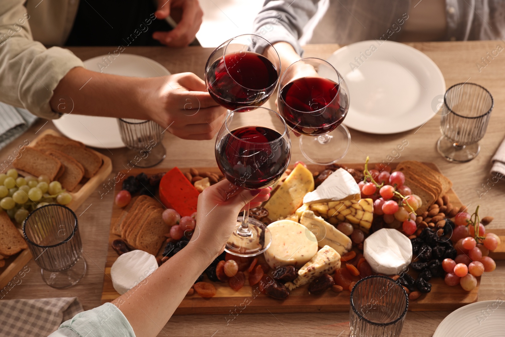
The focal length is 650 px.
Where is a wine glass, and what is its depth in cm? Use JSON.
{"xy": [252, 166], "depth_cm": 85.7}
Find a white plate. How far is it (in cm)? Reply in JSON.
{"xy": [388, 85], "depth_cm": 127.7}
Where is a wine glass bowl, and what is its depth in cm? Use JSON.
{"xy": [243, 72], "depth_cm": 96.0}
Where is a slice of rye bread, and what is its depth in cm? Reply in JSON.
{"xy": [78, 156], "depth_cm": 114.9}
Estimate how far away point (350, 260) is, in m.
1.028
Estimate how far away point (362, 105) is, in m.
1.233
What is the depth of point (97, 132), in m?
1.209
